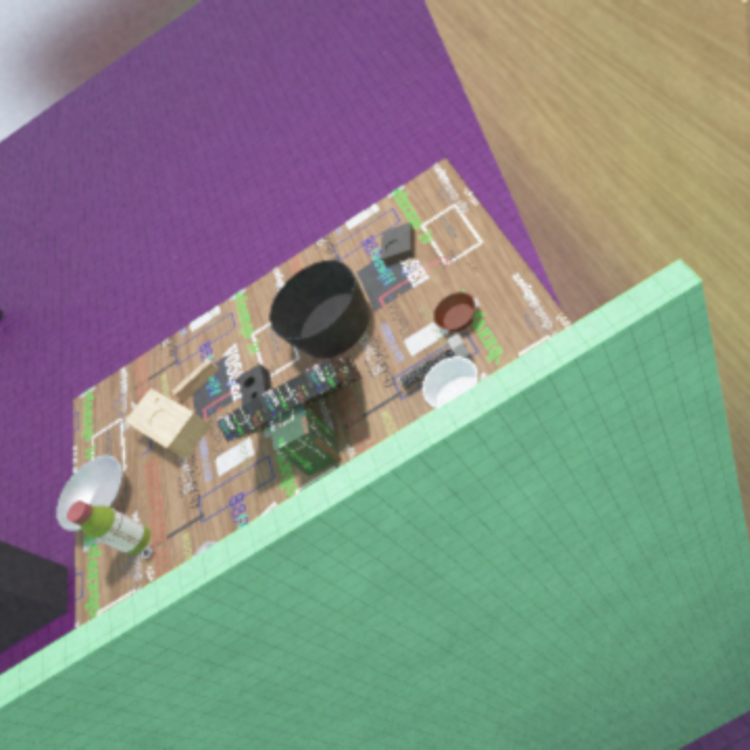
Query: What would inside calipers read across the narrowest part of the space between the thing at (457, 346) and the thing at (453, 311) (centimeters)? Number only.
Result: 1.2
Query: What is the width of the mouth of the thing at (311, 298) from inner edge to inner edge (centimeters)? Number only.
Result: 14.2
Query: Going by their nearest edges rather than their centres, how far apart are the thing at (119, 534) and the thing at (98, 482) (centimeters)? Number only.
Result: 3.5
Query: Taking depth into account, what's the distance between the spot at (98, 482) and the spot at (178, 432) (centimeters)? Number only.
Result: 18.2
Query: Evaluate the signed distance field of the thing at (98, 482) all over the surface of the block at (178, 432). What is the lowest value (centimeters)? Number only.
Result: 5.3
